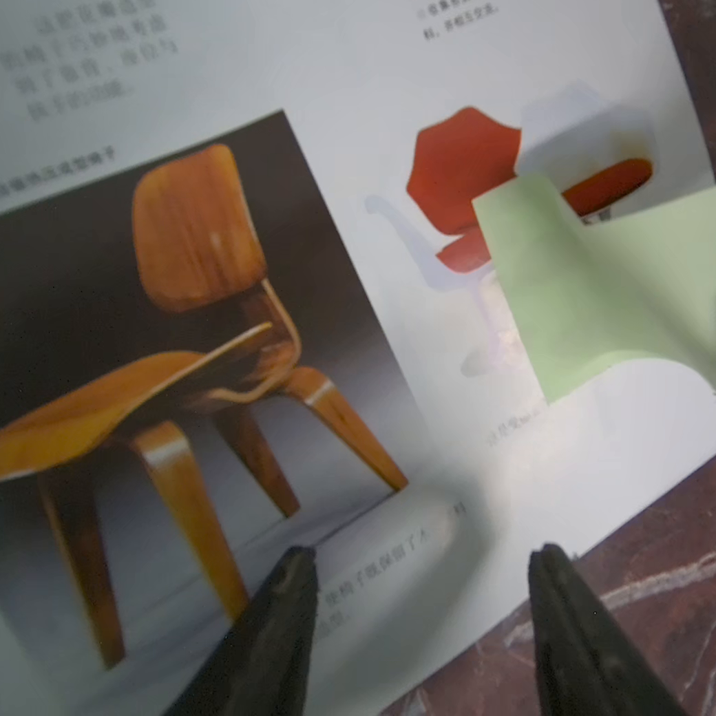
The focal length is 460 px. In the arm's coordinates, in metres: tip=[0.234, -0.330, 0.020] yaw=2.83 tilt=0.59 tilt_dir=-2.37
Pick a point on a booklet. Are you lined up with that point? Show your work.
Booklet: at (140, 129)
Spot straight below the gripper: (409, 542)
Gap right in the picture ≈ -0.055 m
Gap up in the picture ≈ 0.082 m
Picture right, in the arm's axes = (cos(yaw), sin(yaw)) = (cos(2.83), sin(2.83)) = (-0.952, 0.307)
Picture up, in the arm's axes = (-sin(yaw), cos(yaw)) = (-0.307, -0.952)
Move = gap right * picture right + gap up * picture up = -0.055 * (-0.952, 0.307) + 0.082 * (-0.307, -0.952) = (0.027, -0.095) m
New position = tip + move = (0.234, -0.330) + (0.027, -0.095) = (0.261, -0.425) m
Length of the move = sqrt(0.027^2 + (-0.095)^2) = 0.099 m
Lined up (within 0.02 m)? 0.099 >= 0.02, so no
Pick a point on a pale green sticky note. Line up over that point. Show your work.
Pale green sticky note: at (672, 258)
Spot straight below the gripper: (409, 542)
Gap right in the picture ≈ 0.038 m
Gap up in the picture ≈ 0.056 m
Picture right, in the arm's axes = (cos(yaw), sin(yaw)) = (cos(2.83), sin(2.83)) = (-0.952, 0.307)
Picture up, in the arm's axes = (-sin(yaw), cos(yaw)) = (-0.307, -0.952)
Move = gap right * picture right + gap up * picture up = 0.038 * (-0.952, 0.307) + 0.056 * (-0.307, -0.952) = (-0.053, -0.042) m
New position = tip + move = (0.234, -0.330) + (-0.053, -0.042) = (0.181, -0.372) m
Length of the move = sqrt((-0.053)^2 + (-0.042)^2) = 0.068 m
Already lined up (within 0.02 m)? 0.068 >= 0.02, so no
